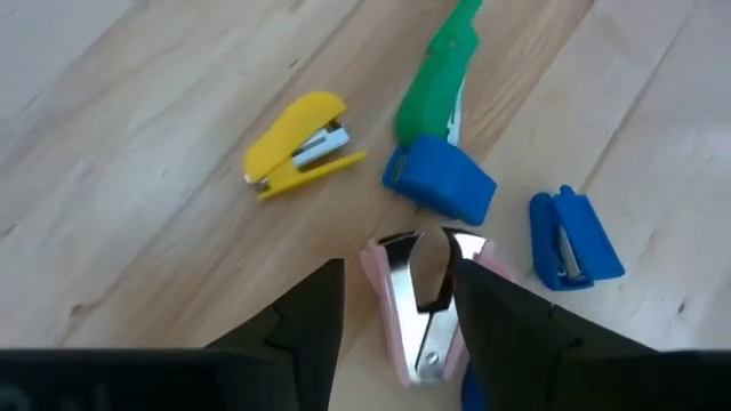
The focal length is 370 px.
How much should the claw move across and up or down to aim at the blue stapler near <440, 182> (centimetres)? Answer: 1 cm to the right, 2 cm up.
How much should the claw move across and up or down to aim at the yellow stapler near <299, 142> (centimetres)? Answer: 3 cm to the left, 4 cm up.
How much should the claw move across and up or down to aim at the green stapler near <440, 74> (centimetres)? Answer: 2 cm to the right, 6 cm up.
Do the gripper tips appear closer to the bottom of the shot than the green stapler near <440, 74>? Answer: Yes.
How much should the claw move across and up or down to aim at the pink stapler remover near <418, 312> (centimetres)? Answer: 1 cm to the right, 2 cm down.
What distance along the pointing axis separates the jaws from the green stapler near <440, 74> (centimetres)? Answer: 4 cm.
